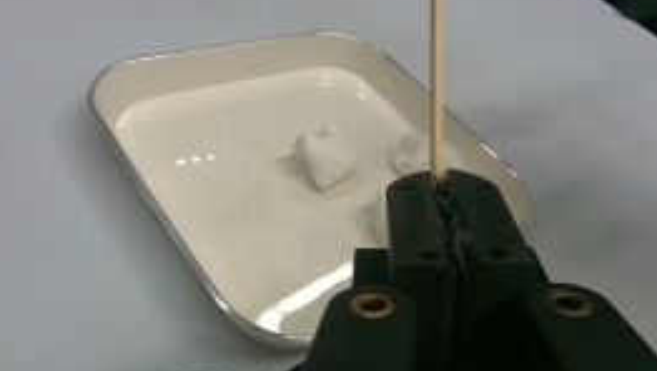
From where the camera sits, does the spot at (159,139) lie nearer than the spot at (635,191)?
1) Yes
2) No
1)
What distance separates the spot at (216,302) from the camera?
1) 0.171 m
2) 0.314 m
3) 0.577 m
4) 1.062 m
1)
Find the distance between the spot at (567,94) and the camera.
1) 0.086 m
2) 0.042 m
3) 0.355 m
4) 0.175 m
3)
So how far away from us is the spot at (432,299) in this picture?
1) 0.045 m
2) 0.027 m
3) 0.016 m
4) 0.076 m
4)
